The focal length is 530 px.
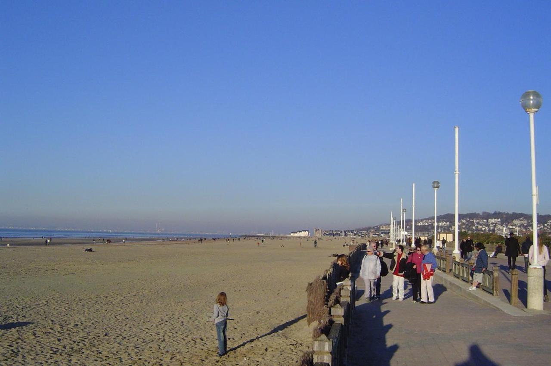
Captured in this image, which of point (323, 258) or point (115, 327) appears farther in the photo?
point (323, 258)

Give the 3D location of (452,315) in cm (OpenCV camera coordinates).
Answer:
(381, 287, 1148)

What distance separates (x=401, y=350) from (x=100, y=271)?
23.9m

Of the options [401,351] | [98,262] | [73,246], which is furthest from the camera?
[73,246]

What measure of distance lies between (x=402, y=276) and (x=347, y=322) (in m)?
5.70

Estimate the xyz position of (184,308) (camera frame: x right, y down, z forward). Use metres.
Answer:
(-2.77, 3.83, 16.17)

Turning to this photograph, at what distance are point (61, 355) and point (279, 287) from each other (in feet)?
39.6

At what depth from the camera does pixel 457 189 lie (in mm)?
21594

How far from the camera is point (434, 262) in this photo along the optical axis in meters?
13.6

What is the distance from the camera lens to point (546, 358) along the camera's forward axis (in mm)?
7520

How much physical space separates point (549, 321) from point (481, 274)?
188 inches

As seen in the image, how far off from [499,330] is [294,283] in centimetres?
1397

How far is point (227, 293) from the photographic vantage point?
19469 millimetres

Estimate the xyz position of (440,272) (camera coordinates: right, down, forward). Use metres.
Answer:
(6.61, 3.58, 21.30)

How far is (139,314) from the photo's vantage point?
15.2 metres

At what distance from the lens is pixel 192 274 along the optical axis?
28.3m

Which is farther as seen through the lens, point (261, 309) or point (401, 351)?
point (261, 309)

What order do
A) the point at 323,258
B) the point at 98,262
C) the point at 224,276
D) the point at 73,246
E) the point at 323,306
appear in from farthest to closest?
1. the point at 73,246
2. the point at 323,258
3. the point at 98,262
4. the point at 224,276
5. the point at 323,306

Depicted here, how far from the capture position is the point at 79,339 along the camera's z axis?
467 inches

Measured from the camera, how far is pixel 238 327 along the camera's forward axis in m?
13.3

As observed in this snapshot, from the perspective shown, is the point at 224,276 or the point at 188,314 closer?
the point at 188,314

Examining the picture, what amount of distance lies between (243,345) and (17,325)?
603 cm

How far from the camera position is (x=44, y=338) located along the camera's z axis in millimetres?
11938
